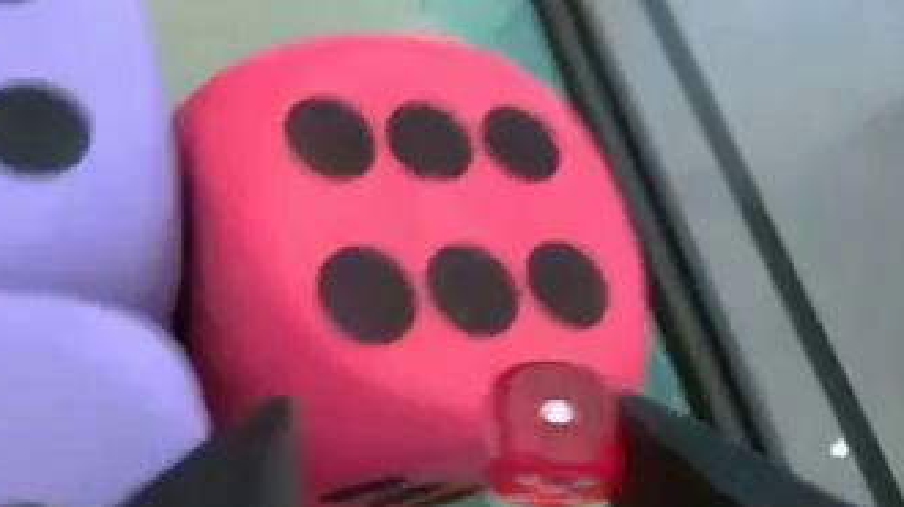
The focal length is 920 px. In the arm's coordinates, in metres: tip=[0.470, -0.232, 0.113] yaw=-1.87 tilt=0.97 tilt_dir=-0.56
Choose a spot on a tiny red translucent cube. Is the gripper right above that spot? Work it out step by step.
Tiny red translucent cube: pixel (546, 439)
Spot straight below the gripper: (452, 449)
Error right in the image ≈ 0.003 m
Error up in the image ≈ -0.004 m
Image right, in the arm's axes = (cos(yaw), sin(yaw)) = (cos(-1.87), sin(-1.87)) = (-0.295, -0.956)
Image up, in the arm's axes = (-sin(yaw), cos(yaw)) = (0.956, -0.295)
Move = error right × image right + error up × image up = 0.003 × (-0.295, -0.956) + (-0.004) × (0.956, -0.295) = (-0.005, -0.002) m
Target = tip + move = (0.470, -0.232) + (-0.005, -0.002) = (0.465, -0.234) m
Distance to move = √((-0.005)² + (-0.002)²) = 0.005 m
Lined up (within 0.02 m)? 0.005 < 0.02, so yes
